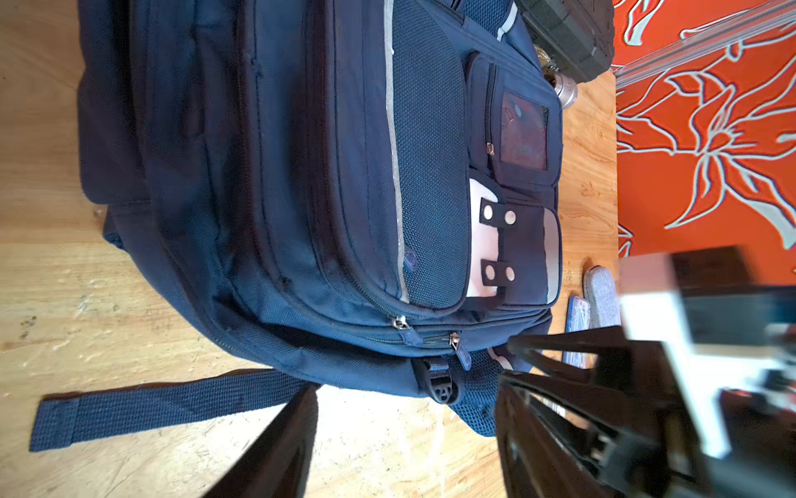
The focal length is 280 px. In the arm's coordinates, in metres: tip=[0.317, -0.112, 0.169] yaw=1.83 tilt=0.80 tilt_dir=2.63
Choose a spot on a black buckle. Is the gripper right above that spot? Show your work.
Black buckle: pixel (432, 372)
Where the gripper would land: (315, 343)
Gap right in the picture: about 0.097 m
Gap up in the picture: about -0.038 m
Picture right, in the arm's axes = (cos(yaw), sin(yaw)) = (cos(1.83), sin(1.83)) = (-0.256, 0.967)
Picture up, in the arm's axes = (-sin(yaw), cos(yaw)) = (-0.967, -0.256)
Move = gap right * picture right + gap up * picture up = 0.097 * (-0.256, 0.967) + (-0.038) * (-0.967, -0.256) = (0.012, 0.104) m
Goal = tip + move = (0.317, -0.112) + (0.012, 0.104) = (0.329, -0.008) m
Distance to move = sqrt(0.012^2 + 0.104^2) = 0.105 m
Lined up (within 0.02 m)? 0.105 >= 0.02, so no
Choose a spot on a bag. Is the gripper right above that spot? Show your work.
Bag: pixel (321, 149)
Where the gripper would land: (315, 343)
Gap right in the picture: about -0.007 m (measured in the arm's xy plane; from this camera angle, the point appears right of the landing spot)
Gap up in the picture: about 0.099 m
Picture right, in the arm's axes = (cos(yaw), sin(yaw)) = (cos(1.83), sin(1.83)) = (-0.256, 0.967)
Picture up, in the arm's axes = (-sin(yaw), cos(yaw)) = (-0.967, -0.256)
Move = gap right * picture right + gap up * picture up = -0.007 * (-0.256, 0.967) + 0.099 * (-0.967, -0.256) = (-0.094, -0.032) m
Goal = tip + move = (0.317, -0.112) + (-0.094, -0.032) = (0.223, -0.144) m
Distance to move = sqrt((-0.094)^2 + (-0.032)^2) = 0.099 m
Lined up (within 0.02 m)? 0.099 >= 0.02, so no
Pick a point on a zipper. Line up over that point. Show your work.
Zipper: pixel (493, 68)
Where the gripper would land: (315, 343)
Gap right in the picture: about 0.193 m
Gap up in the picture: about 0.240 m
Picture right, in the arm's axes = (cos(yaw), sin(yaw)) = (cos(1.83), sin(1.83)) = (-0.256, 0.967)
Picture up, in the arm's axes = (-sin(yaw), cos(yaw)) = (-0.967, -0.256)
Move = gap right * picture right + gap up * picture up = 0.193 * (-0.256, 0.967) + 0.240 * (-0.967, -0.256) = (-0.281, 0.125) m
Goal = tip + move = (0.317, -0.112) + (-0.281, 0.125) = (0.036, 0.013) m
Distance to move = sqrt((-0.281)^2 + 0.125^2) = 0.308 m
Lined up already (within 0.02 m)? 0.308 >= 0.02, so no
